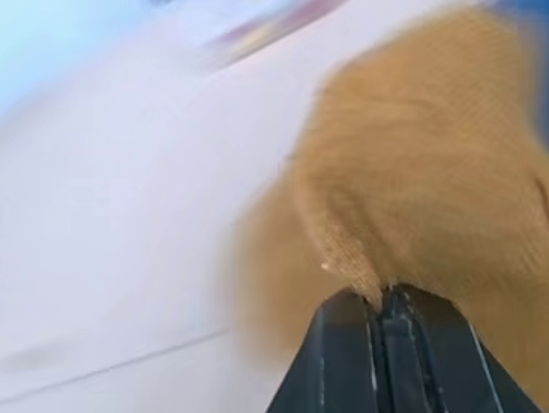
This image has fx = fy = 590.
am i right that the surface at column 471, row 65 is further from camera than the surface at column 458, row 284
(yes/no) Yes.
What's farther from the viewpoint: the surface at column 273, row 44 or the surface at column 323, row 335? The surface at column 273, row 44.
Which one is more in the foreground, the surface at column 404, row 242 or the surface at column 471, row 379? The surface at column 471, row 379.
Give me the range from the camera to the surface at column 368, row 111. 4.3 in.
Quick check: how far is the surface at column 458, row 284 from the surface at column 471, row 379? 1.2 in.
